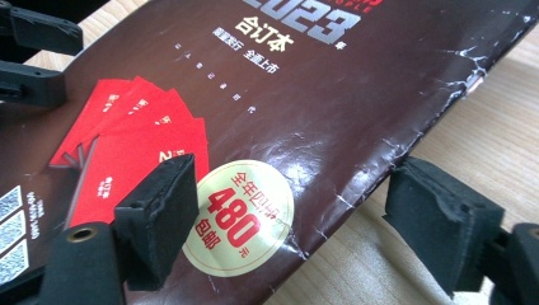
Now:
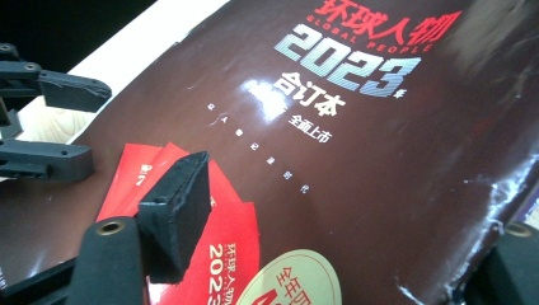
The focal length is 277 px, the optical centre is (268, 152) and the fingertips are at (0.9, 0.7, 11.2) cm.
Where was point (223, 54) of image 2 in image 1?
[194, 4]
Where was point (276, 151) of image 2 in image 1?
[229, 79]
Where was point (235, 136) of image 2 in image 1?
[195, 68]
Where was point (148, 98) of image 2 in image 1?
[123, 42]
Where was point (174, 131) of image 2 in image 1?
[143, 67]
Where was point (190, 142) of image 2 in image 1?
[155, 75]
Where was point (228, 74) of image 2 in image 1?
[196, 20]
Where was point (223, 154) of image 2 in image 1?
[183, 82]
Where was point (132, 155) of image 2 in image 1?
[103, 88]
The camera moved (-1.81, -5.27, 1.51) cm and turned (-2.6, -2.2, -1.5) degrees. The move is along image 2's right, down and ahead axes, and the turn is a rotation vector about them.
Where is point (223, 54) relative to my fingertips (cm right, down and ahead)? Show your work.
Match in image 1: (194, 4)
Lens distortion: small
Without the rotation = (194, 4) rotated by (2.6, 2.2, 1.5) degrees = (208, -13)
Parallax in y = -13 - 54 = -67 px
Pixels from centre = -13 - 152 = -165 px
Depth = (focal length · move down - pixels from centre · move ahead) / parallax = (277 · (-5.27) - (-165) · 1.51) / (-67) = (-1459.79 - (-249.15)) / (-67) = -1210.64 / (-67) = 18.1 cm
Right of the camera = (x - centre x) · depth / focal length = (223 - 268) · 18.1 / 277 = -2.9 cm
Down from the camera = (y - centre y) · depth / focal length = (54 - 152) · 18.1 / 277 = -6.4 cm
From the fingertips = (right, down, depth) - fingertips = (-2.9, -6.4, 18.1) - (0.9, 0.7, 11.2) = (-3.8, -7.1, 6.9) cm
If I closed now, would that point be between the fingertips? no
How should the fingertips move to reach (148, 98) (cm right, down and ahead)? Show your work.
Match in image 1: (123, 42)
Lens distortion: small
Without the rotation = (123, 42) rotated by (2.6, 2.2, 1.5) degrees = (137, 26)
Parallax in y = 26 - 98 = -72 px
Pixels from centre = 26 - 152 = -126 px
Depth = (focal length · move down - pixels from centre · move ahead) / parallax = (277 · (-5.27) - (-126) · 1.51) / (-72) = (-1459.79 - (-190.26)) / (-72) = -1269.53 / (-72) = 17.6 cm
Right of the camera = (x - centre x) · depth / focal length = (148 - 268) · 17.6 / 277 = -7.6 cm
Down from the camera = (y - centre y) · depth / focal length = (98 - 152) · 17.6 / 277 = -3.4 cm
From the fingertips = (right, down, depth) - fingertips = (-7.6, -3.4, 17.6) - (0.9, 0.7, 11.2) = (-8.5, -4.1, 6.4) cm
If I closed now, would that point be between the fingertips? no
